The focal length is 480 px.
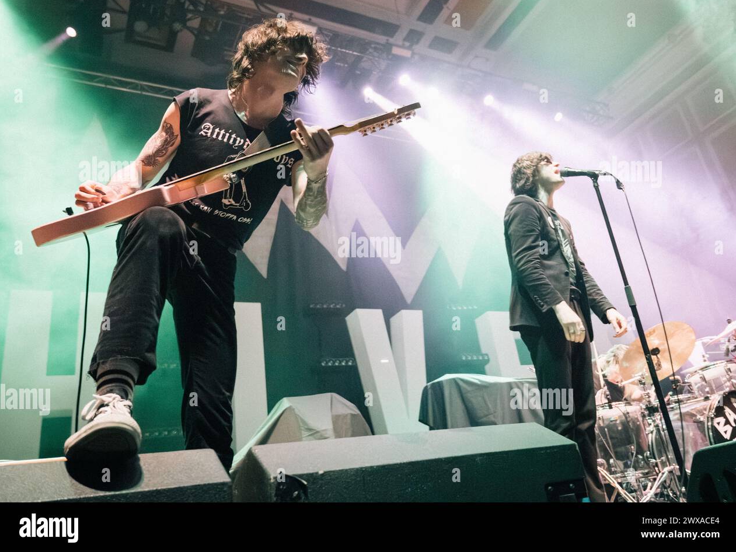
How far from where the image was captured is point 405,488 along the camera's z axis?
3.98ft

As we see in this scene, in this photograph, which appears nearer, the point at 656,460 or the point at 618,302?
the point at 656,460

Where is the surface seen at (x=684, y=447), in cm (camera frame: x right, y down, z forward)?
(256, 138, 385)

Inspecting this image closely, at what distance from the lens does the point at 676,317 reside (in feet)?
22.4

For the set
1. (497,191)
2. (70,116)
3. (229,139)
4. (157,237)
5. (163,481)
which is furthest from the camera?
(497,191)

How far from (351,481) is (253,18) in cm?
517

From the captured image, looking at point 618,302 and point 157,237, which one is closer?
point 157,237

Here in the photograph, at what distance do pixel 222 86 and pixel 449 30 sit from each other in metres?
3.06

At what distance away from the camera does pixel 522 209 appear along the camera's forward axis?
2729 mm

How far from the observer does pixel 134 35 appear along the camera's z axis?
204 inches

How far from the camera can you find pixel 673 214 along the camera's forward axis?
22.9ft

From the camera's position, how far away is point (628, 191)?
24.5 ft

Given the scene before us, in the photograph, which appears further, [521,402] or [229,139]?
[521,402]

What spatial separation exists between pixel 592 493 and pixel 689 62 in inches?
276

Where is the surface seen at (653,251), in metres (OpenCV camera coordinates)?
(4.30, -0.36, 7.17)

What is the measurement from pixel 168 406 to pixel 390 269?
109 inches

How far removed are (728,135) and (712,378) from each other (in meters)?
3.84

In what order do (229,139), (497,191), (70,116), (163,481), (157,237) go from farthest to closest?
1. (497,191)
2. (70,116)
3. (229,139)
4. (157,237)
5. (163,481)

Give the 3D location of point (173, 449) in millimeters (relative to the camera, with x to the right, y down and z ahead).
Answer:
(-1659, 1477, 4085)

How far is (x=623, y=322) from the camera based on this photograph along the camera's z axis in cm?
260

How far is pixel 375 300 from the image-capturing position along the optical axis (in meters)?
5.39

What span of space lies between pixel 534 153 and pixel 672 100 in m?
5.44

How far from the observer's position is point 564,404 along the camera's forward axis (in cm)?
228
